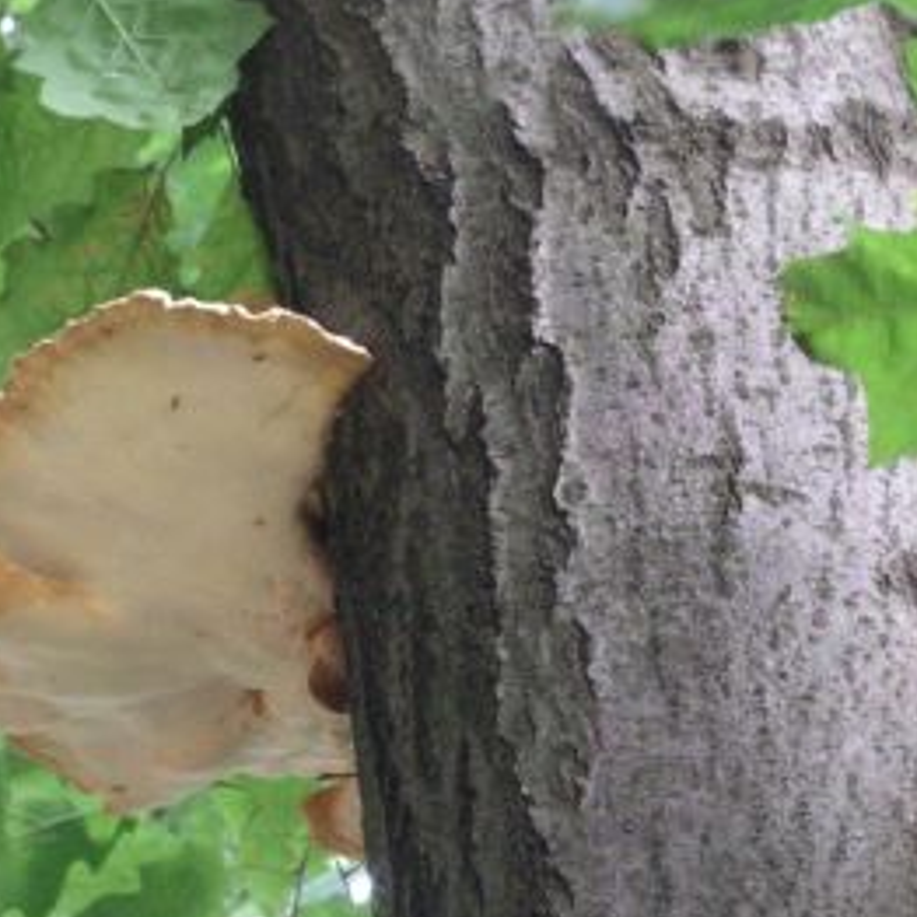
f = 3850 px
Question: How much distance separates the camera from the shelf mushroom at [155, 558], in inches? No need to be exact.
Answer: 60 in

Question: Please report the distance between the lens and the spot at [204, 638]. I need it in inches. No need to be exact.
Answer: 62 in

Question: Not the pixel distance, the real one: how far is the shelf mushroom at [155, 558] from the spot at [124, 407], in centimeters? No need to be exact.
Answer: 8 cm

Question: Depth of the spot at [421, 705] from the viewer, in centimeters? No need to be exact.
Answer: 142 cm

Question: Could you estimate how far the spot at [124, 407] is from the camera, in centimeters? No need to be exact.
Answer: 148 cm

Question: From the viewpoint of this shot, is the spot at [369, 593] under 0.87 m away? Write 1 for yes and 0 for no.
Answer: 0

